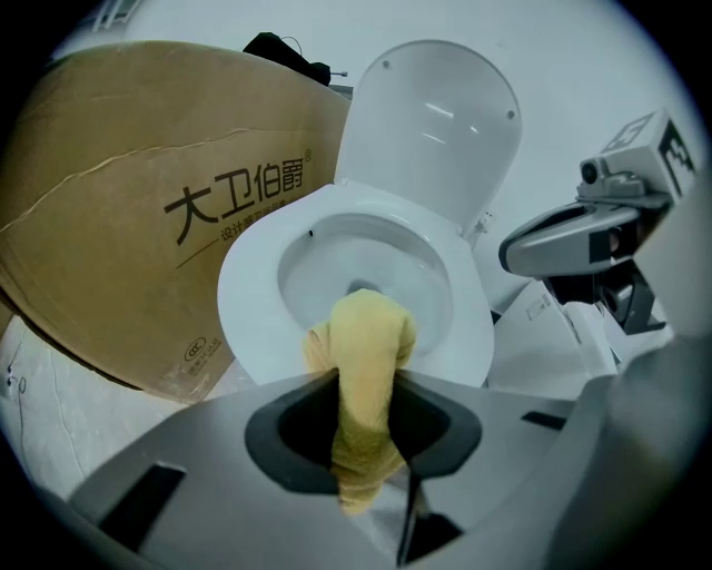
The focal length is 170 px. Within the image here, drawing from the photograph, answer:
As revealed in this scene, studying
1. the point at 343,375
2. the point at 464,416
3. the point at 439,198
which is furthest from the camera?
the point at 439,198

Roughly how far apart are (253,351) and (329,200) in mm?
298

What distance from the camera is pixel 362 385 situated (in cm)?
8.6

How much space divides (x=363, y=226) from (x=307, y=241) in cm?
13.3

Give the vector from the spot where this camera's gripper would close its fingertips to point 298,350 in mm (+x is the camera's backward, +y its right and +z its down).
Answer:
(-14, -54, -3)

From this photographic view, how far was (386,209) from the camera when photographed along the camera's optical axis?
0.339 m

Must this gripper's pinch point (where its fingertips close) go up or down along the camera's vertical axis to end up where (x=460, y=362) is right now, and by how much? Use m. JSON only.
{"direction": "down", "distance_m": 0.027}

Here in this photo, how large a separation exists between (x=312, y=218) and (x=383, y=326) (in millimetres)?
228

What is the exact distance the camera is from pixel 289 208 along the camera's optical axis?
10.14 inches

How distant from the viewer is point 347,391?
89 millimetres

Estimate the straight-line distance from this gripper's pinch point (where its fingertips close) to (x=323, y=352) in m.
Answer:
0.032

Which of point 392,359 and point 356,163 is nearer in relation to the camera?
point 392,359

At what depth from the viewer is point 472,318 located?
0.196 m

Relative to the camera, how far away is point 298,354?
12.1 cm

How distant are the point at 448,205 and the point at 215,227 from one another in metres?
0.478

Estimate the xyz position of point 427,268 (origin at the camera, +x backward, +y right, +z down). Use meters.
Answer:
(-0.384, 0.171, -0.042)

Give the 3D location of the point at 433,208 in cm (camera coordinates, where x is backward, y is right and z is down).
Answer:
(-35.5, 18.1, -18.3)

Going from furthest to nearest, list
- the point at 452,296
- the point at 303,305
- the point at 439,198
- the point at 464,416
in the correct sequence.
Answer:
1. the point at 439,198
2. the point at 303,305
3. the point at 452,296
4. the point at 464,416

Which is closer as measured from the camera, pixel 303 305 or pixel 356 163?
pixel 303 305

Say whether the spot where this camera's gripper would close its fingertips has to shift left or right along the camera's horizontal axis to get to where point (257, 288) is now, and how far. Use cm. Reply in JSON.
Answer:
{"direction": "left", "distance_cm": 10.4}

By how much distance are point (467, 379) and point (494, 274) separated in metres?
0.751

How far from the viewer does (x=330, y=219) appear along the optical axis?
0.306 m

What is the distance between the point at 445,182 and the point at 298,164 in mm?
357

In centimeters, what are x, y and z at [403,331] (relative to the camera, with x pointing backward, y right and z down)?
(-10.8, 3.1, 3.0)

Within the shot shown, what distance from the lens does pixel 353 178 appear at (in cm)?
37.0

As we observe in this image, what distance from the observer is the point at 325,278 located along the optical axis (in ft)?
1.208
